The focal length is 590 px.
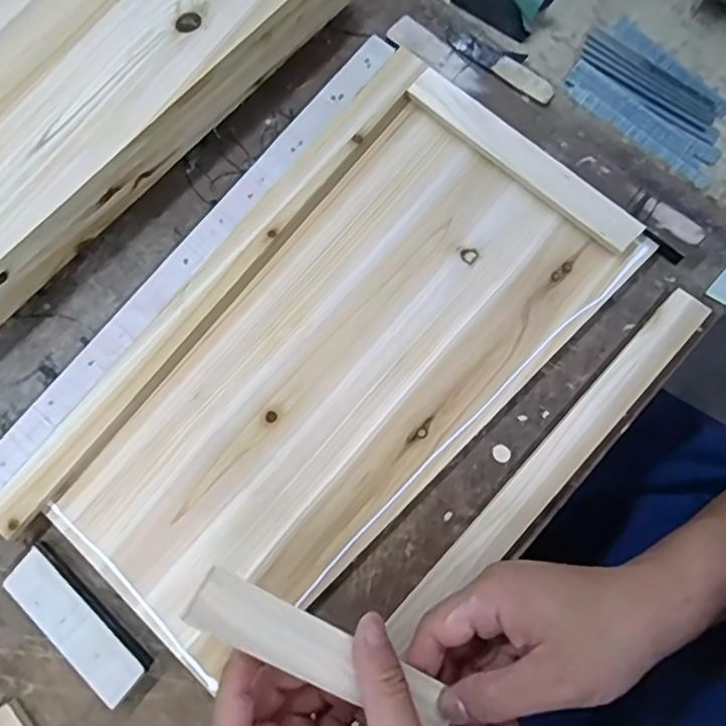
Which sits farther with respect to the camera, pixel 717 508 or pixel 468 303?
pixel 468 303

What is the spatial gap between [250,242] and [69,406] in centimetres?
17.2

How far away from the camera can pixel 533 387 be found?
0.417 meters

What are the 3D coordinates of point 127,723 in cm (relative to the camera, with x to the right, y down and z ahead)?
(-15.3, 23.3, 38.4)

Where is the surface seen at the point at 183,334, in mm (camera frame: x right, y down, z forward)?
(-129, -21, 426)

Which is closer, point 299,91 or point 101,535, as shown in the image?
point 101,535

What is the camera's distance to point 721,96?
1.520ft

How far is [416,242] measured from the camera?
1.438 feet

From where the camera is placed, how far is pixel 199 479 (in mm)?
406

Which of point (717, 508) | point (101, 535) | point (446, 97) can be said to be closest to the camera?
point (717, 508)

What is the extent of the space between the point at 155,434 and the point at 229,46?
0.283 metres

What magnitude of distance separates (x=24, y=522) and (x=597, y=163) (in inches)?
18.68

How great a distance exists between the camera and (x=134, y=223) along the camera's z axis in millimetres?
462

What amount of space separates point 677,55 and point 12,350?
561mm

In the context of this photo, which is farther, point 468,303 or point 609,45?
point 609,45

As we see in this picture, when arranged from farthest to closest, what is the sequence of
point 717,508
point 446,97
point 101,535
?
point 446,97 → point 101,535 → point 717,508

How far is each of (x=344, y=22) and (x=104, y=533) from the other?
0.436 metres

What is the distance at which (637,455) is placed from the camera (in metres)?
0.489

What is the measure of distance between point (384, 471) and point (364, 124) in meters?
0.258

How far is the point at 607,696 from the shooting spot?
11.70 inches

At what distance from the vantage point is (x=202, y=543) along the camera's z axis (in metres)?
0.394

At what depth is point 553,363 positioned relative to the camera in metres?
0.420

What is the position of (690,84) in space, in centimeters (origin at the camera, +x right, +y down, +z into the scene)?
(25.8, -21.9, 46.6)
